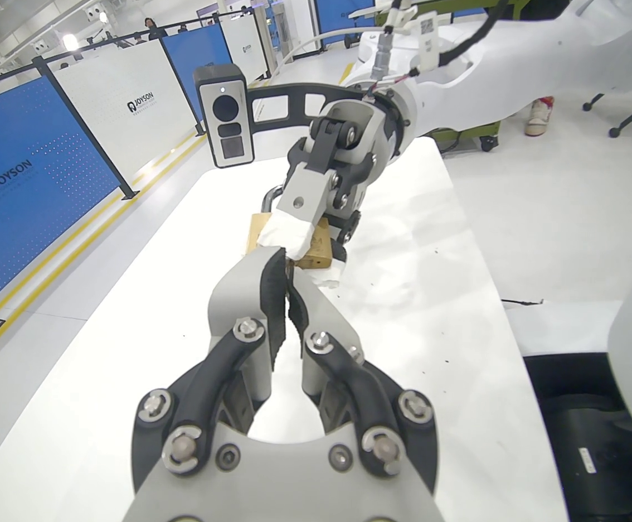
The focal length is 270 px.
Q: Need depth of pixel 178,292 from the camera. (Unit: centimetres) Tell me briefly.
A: Seen from the camera, pixel 178,292 lies at a depth of 40.5 cm.
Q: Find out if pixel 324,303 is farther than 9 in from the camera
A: no
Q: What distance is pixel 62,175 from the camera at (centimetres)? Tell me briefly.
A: Measured from the camera, pixel 62,175 is 175.4 cm away.
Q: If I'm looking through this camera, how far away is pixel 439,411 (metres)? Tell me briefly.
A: Pixel 439,411 appears at a camera distance of 0.237 m.
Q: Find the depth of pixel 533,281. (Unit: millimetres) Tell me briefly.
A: Pixel 533,281 lies at roughly 1012 mm from the camera.
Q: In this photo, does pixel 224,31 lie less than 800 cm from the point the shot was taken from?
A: yes
